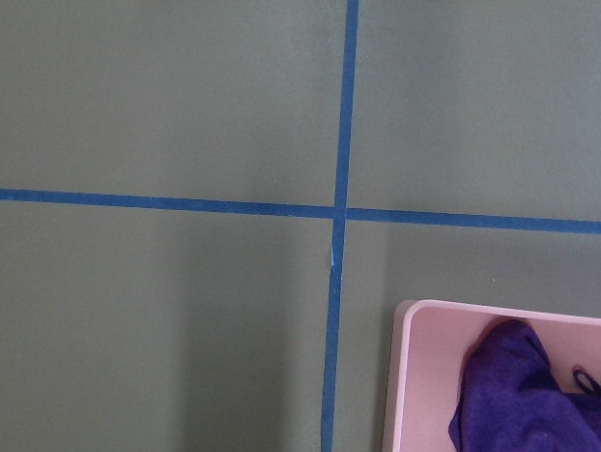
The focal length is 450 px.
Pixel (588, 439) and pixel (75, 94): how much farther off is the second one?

4.3in

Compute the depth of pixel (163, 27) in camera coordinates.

15.5in

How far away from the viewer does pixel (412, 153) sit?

14.7in

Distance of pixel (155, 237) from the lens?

15.1in

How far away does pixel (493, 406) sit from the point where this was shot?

12.7in

